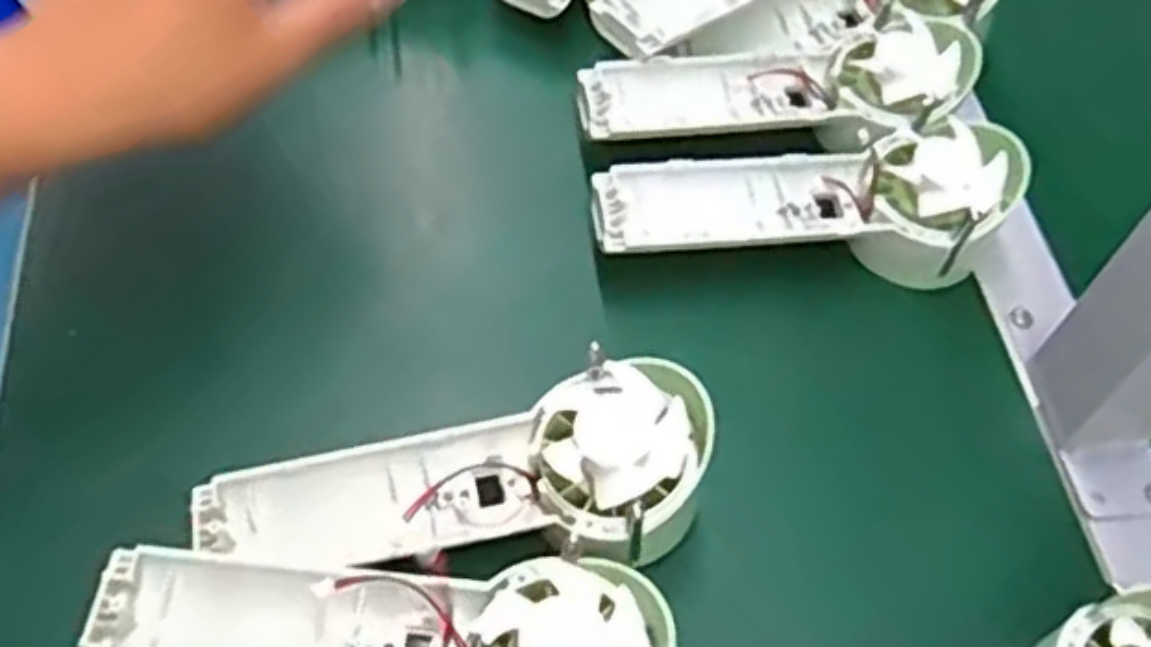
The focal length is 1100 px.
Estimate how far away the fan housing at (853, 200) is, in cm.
46.6
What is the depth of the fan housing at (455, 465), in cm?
37.2
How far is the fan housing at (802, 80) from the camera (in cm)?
49.2
